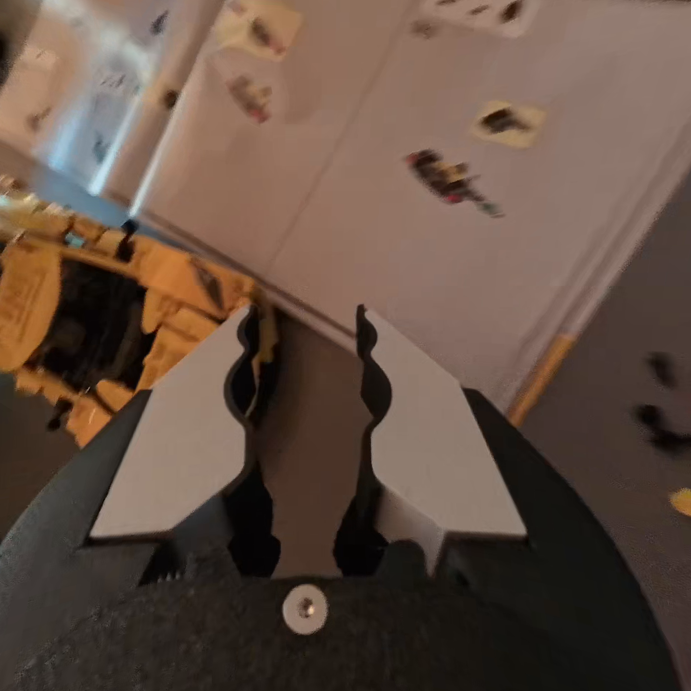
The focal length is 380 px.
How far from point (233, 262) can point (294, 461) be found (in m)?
0.120

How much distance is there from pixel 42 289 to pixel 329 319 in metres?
0.156

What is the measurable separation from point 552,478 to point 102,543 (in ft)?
0.265

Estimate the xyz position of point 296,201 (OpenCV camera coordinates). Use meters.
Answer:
(-0.029, -0.082, 0.212)

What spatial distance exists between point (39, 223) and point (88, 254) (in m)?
0.055

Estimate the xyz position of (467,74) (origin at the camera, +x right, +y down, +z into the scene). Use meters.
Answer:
(0.058, -0.133, 0.192)

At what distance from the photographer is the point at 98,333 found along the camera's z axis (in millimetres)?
206

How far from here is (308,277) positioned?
208 mm

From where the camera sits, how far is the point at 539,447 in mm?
165

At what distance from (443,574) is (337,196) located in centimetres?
18.6

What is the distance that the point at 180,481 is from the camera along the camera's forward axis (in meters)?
0.068

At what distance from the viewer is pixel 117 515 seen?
0.201 ft

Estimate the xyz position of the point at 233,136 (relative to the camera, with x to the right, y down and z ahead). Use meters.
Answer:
(-0.068, -0.125, 0.221)

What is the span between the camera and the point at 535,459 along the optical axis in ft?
0.258

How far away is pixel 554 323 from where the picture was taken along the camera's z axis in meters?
0.168

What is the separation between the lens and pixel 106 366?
0.654 ft

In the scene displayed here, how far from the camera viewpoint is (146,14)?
26.9 cm
